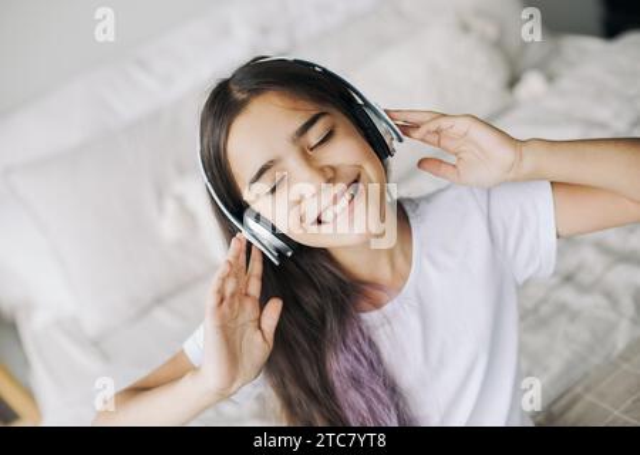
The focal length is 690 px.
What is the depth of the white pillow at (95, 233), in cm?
75.6
